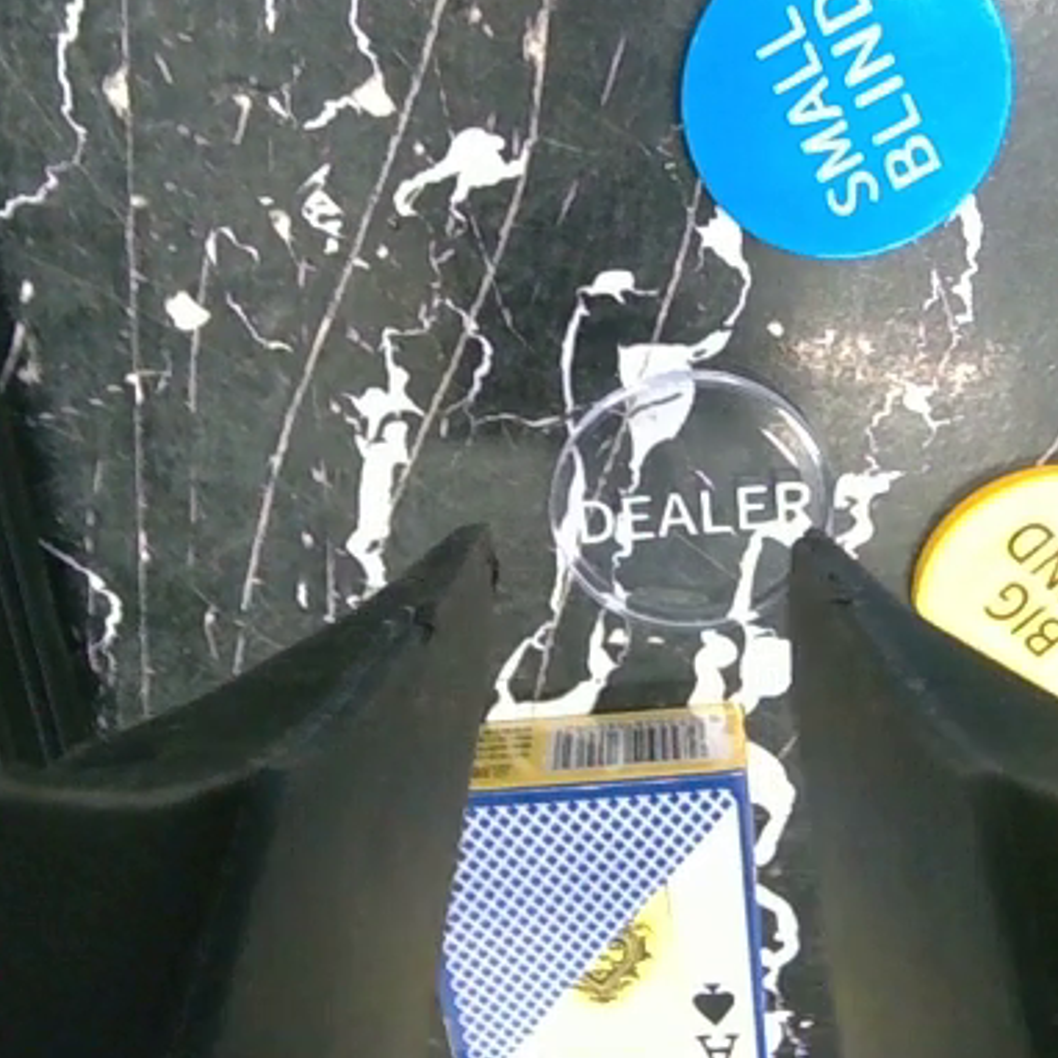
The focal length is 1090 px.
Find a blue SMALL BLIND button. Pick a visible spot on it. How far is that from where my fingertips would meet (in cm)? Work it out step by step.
Where the fingertips would meet: pixel (635, 560), depth ~ 14.9 cm
Blue SMALL BLIND button: pixel (851, 70), depth ~ 16.2 cm
Ahead = object depth - fingertip depth = 16.2 - 14.9 = 1.3 cm
Right of the fingertips ~ 3.2 cm
Down from the fingertips ~ -7.1 cm
Total distance = sqrt(ahead**2 + right**2 + down**2) = sqrt(1.3**2 + 3.2**2 + (-7.1)**2) = 7.9 cm
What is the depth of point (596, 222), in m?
0.18
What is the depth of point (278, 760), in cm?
7.2
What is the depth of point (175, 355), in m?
0.18
